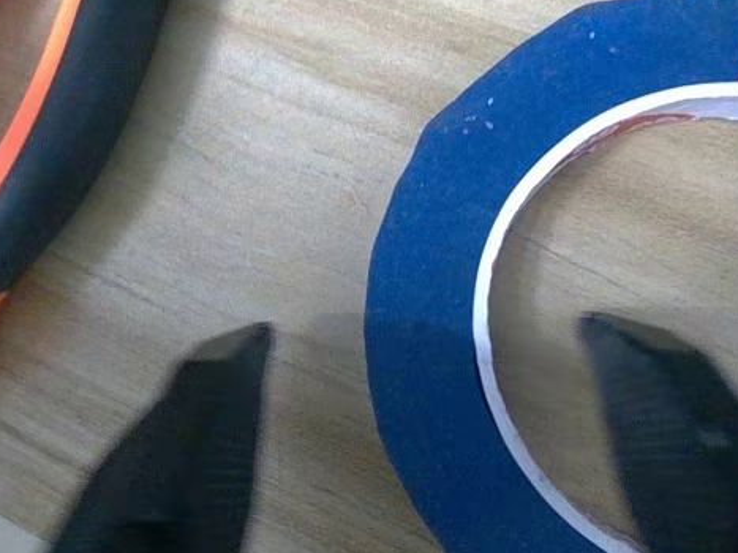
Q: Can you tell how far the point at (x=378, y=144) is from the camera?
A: 12.1 centimeters
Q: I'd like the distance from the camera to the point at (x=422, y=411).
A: 10.2 centimeters
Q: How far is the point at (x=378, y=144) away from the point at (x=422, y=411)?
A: 5.2 centimeters
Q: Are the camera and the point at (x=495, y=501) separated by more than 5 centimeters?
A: yes
